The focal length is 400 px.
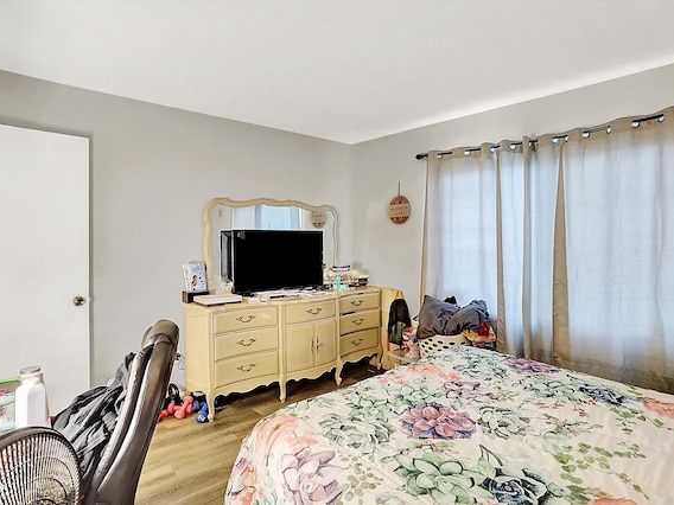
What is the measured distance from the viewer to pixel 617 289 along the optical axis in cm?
259

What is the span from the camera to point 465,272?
3502mm

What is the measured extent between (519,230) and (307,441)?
244 centimetres

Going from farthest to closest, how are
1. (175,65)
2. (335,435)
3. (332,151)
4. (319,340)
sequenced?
(332,151)
(319,340)
(175,65)
(335,435)

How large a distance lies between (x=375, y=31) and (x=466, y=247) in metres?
2.02

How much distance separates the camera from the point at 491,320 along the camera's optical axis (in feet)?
10.8

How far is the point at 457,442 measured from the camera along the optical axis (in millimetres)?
1436

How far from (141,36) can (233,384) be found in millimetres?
2404

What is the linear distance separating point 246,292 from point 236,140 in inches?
54.6

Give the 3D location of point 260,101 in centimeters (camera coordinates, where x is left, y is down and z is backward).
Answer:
(60, -118, -317)

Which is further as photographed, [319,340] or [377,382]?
[319,340]

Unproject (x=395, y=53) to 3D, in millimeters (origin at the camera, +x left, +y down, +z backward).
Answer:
(-343, -1157, -2336)

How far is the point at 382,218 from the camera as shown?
4.27 m

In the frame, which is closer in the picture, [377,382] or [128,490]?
[128,490]

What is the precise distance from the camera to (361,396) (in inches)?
72.5

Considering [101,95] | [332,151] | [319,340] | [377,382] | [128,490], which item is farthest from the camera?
[332,151]

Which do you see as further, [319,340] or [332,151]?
[332,151]

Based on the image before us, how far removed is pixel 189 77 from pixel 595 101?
9.10 feet

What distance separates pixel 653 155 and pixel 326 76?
83.5 inches

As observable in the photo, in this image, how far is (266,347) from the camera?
131 inches

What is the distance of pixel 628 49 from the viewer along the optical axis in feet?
7.36

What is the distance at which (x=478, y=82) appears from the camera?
2778 mm

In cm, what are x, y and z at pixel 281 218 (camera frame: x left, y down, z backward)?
(54, -33, -399)
